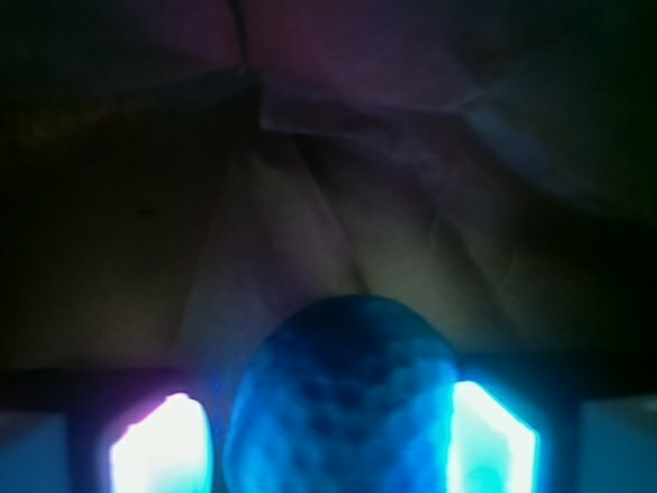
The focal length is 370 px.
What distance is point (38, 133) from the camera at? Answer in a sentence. I'd say 3.2 inches.
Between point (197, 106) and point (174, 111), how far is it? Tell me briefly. About 0.2 inches, straight-line.
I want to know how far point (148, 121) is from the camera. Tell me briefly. Around 3.3 inches.
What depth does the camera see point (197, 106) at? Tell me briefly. Maybe 3.4 inches.
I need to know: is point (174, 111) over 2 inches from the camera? yes
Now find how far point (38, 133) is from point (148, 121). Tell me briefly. About 1.1 inches, straight-line.
